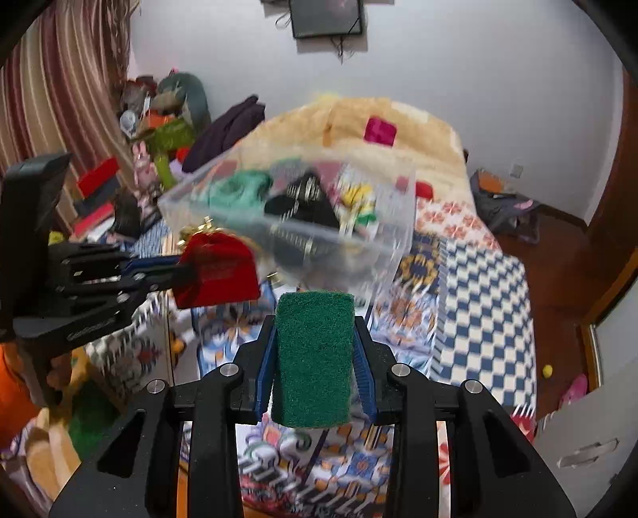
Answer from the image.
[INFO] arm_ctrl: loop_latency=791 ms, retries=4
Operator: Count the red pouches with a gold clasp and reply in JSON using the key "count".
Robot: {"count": 1}
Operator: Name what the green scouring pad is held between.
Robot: the black gripper's jaws
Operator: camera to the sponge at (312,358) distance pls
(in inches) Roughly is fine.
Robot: 4
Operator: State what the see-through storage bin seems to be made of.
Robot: It seems to be made of clear plastic.
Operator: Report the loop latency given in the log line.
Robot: 791 ms
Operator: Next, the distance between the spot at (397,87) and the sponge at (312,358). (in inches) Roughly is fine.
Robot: 59
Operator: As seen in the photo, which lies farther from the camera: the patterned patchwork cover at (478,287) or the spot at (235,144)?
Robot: spot at (235,144)
